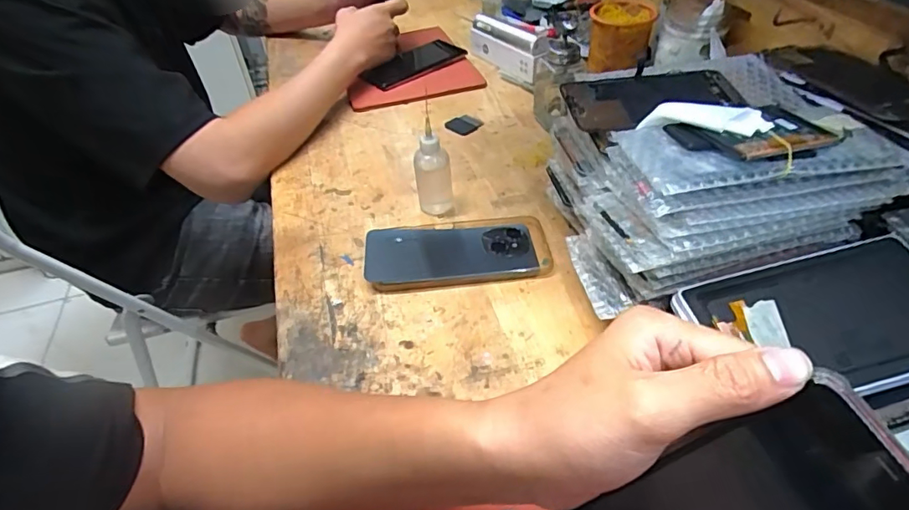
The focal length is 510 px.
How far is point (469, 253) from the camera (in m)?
0.492
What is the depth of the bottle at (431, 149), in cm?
53.1
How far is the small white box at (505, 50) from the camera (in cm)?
79.6
